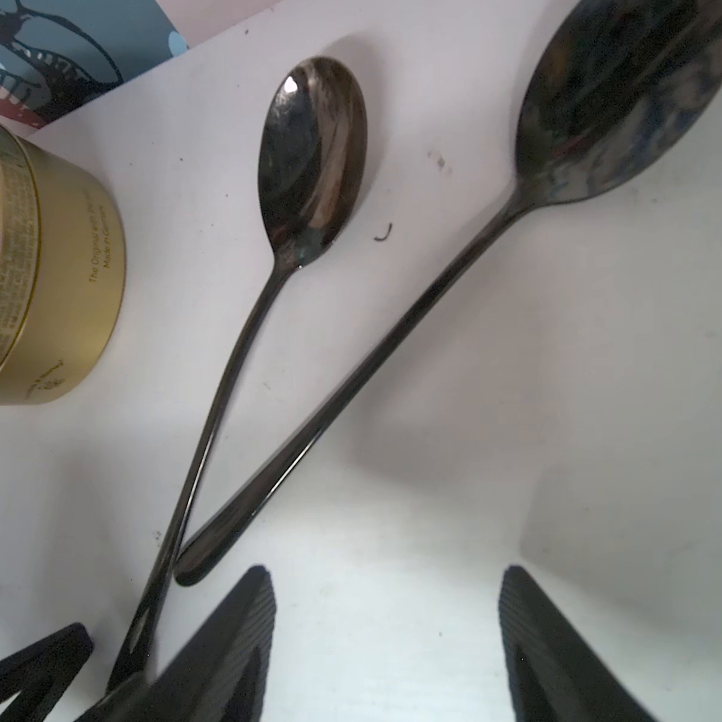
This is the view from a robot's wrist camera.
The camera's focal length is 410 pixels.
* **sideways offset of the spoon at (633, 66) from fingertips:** Right 6 centimetres.
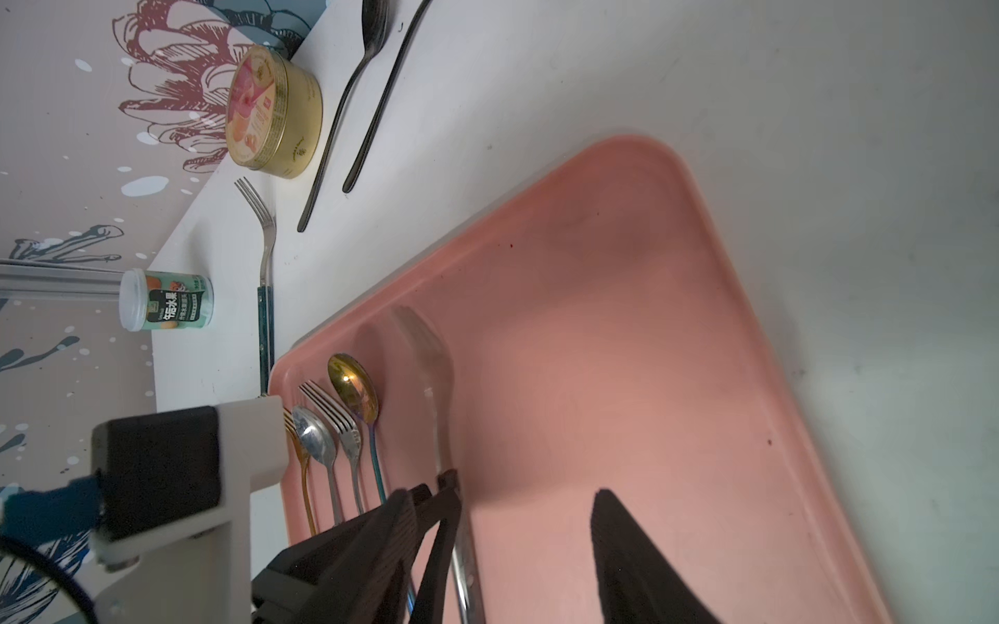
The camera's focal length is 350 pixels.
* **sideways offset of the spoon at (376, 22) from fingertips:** Left 10 centimetres.
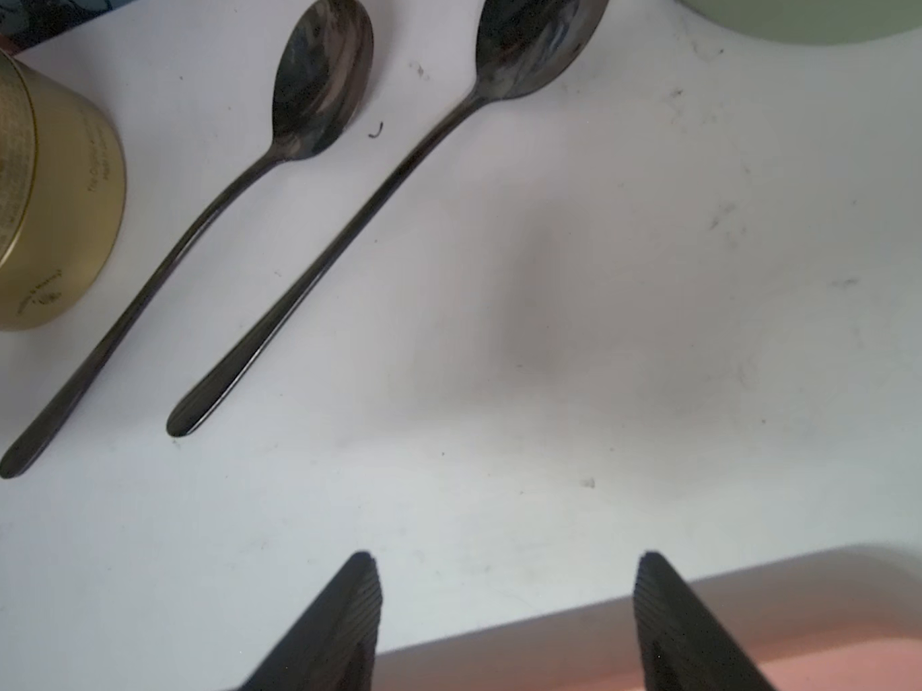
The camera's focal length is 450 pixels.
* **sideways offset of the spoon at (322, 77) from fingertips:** Left 6 centimetres.
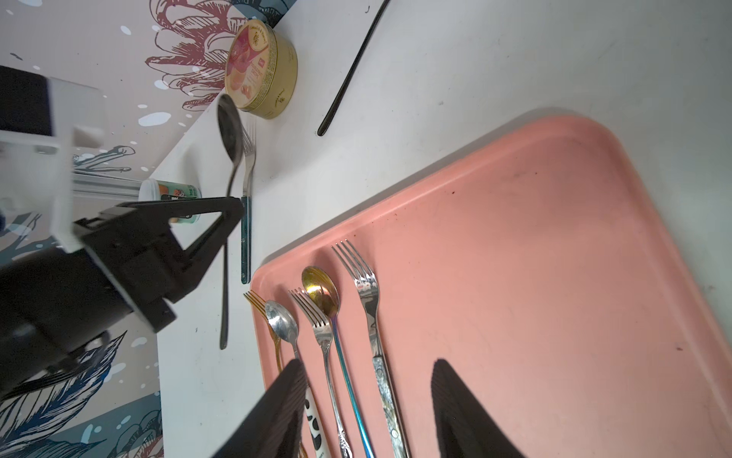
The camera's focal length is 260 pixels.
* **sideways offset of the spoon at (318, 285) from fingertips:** Left 5 centimetres.
